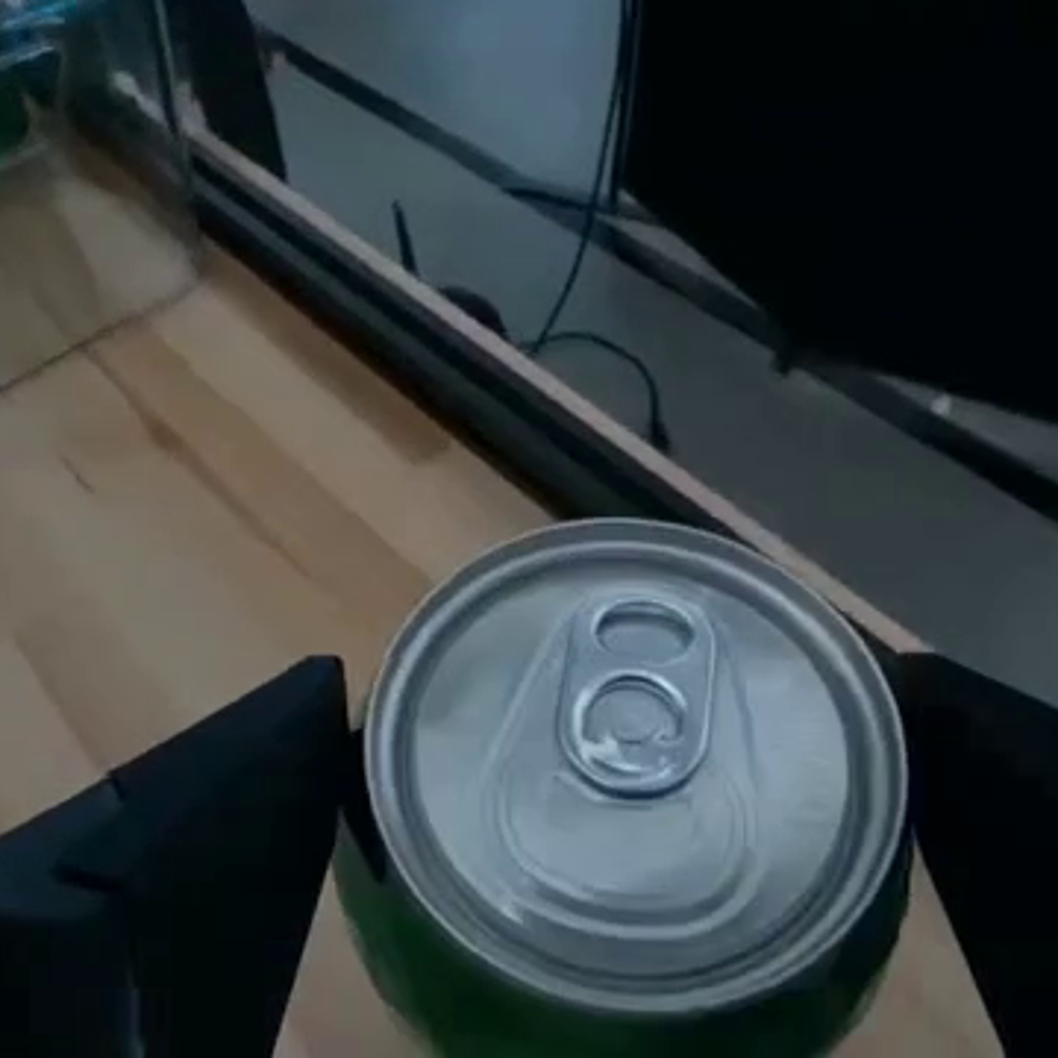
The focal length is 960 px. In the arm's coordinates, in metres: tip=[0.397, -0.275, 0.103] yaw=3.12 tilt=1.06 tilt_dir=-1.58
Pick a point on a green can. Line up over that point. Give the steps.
Green can: at (633, 780)
Spot straight below the gripper: (603, 692)
Offset right in the picture ≈ 0.001 m
Offset up in the picture ≈ -0.017 m
Picture right, in the arm's axes = (cos(yaw), sin(yaw)) = (cos(3.12), sin(3.12)) = (-1.000, 0.022)
Picture up, in the arm's axes = (-sin(yaw), cos(yaw)) = (-0.022, -1.000)
Move = offset right × picture right + offset up × picture up = 0.001 × (-1.000, 0.022) + (-0.017) × (-0.022, -1.000) = (-0.001, 0.017) m
New position = tip + move = (0.397, -0.275) + (-0.001, 0.017) = (0.396, -0.258) m
Distance to move = √((-0.001)² + 0.017²) = 0.017 m
Lined up to begin with (within 0.02 m)? 0.017 < 0.02, so yes
